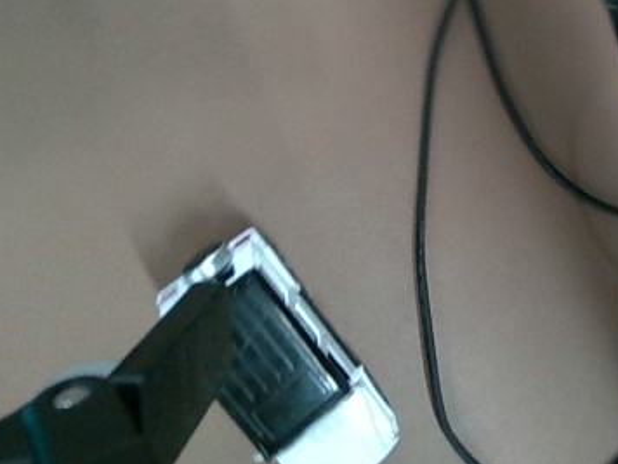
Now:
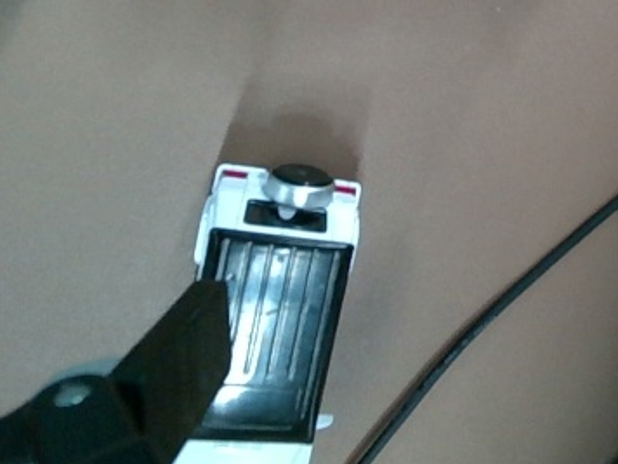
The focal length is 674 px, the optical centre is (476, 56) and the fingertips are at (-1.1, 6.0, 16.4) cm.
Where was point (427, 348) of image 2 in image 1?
[403, 277]
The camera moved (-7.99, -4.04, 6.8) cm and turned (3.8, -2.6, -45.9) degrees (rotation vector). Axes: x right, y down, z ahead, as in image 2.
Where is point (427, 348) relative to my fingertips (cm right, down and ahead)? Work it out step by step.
Same point in image 1: (403, 277)
Lens distortion: small
With the camera's turn undone = (403, 277) rotated by (-3.8, 2.6, 45.9) degrees = (275, 210)
Shift in x = 275 - 427 = -152 px
Pixels from centre = 275 - 476 = -201 px
Depth = (focal length * move right - pixels from centre * move ahead) / shift = (674 * (-7.99) - (-201) * 6.8) / (-152) = (-5385.26 - (-1366.8)) / (-152) = -4018.46 / (-152) = 26.4 cm
Right of the camera = (x - centre x) * depth / focal length = (427 - 476) * 26.4 / 674 = -1.9 cm
Down from the camera = (y - centre y) * depth / focal length = (348 - 56) * 26.4 / 674 = 11.4 cm
From the fingertips = (right, down, depth) - fingertips = (-1.9, 11.4, 26.4) - (-1.1, 6.0, 16.4) = (-0.8, 5.4, 10.0) cm
If I closed now, would that point be between the fingertips? no
